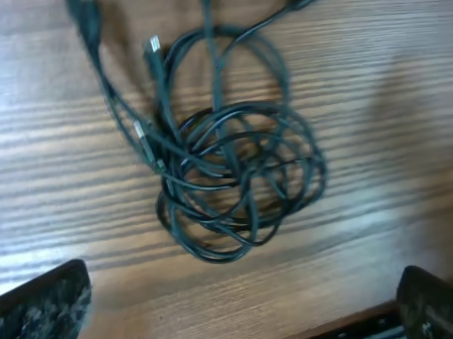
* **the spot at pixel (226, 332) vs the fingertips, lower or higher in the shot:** lower
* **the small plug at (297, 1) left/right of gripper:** right
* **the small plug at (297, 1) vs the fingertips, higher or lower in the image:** higher
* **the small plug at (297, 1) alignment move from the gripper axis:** right 0.033 m; up 0.077 m
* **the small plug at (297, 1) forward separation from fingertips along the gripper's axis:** 0.165 m
